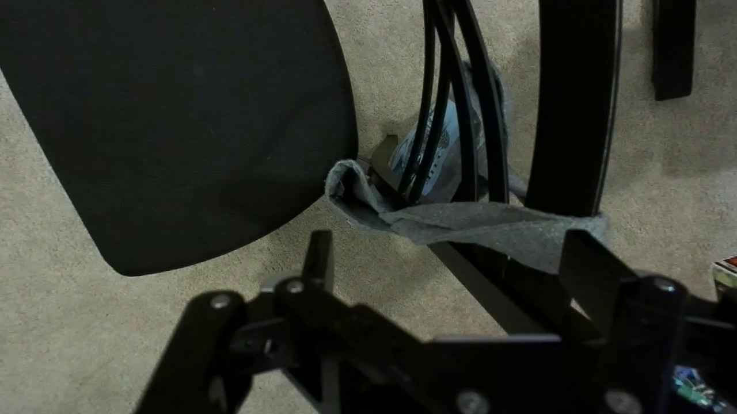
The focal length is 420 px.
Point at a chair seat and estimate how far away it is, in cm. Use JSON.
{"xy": [182, 94], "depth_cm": 55.1}
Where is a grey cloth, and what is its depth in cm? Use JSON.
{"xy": [518, 230], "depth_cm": 20.9}
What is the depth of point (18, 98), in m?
0.546
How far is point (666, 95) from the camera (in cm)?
96.9
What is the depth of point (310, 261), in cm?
13.2
